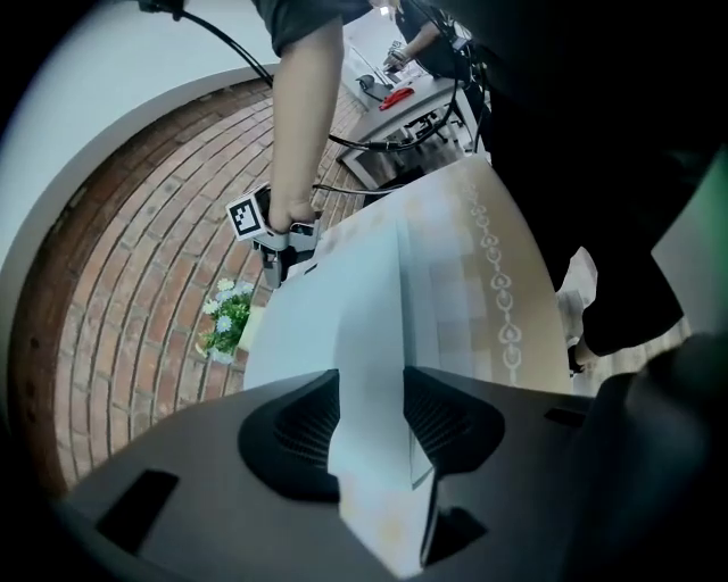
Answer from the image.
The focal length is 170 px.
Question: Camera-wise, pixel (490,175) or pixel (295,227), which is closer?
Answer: Pixel (490,175).

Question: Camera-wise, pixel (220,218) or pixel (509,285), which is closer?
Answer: Pixel (509,285).

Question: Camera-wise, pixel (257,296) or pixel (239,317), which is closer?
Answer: Pixel (239,317).

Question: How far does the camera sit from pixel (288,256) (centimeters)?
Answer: Around 32.0 centimetres.

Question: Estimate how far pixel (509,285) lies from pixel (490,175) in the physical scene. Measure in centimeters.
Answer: Around 17.2 centimetres.

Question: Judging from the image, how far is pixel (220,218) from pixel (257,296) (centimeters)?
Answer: Around 27.0 centimetres.

